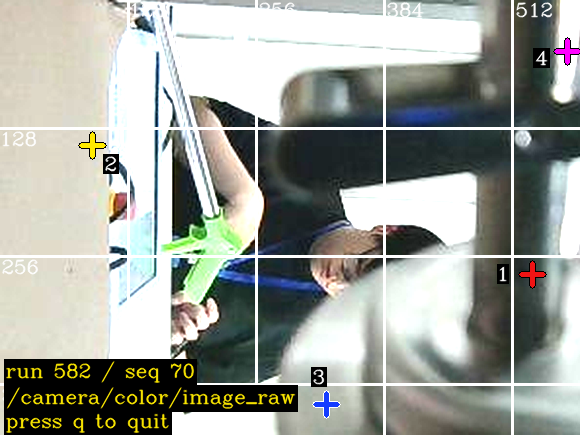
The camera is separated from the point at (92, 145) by 57.7 cm.
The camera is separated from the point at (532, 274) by 15.2 cm.
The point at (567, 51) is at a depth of 14.5 cm.
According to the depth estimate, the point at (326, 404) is 16.4 cm from the camera.
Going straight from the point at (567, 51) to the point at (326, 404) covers 7.5 cm.
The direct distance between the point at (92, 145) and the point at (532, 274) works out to 45.8 cm.
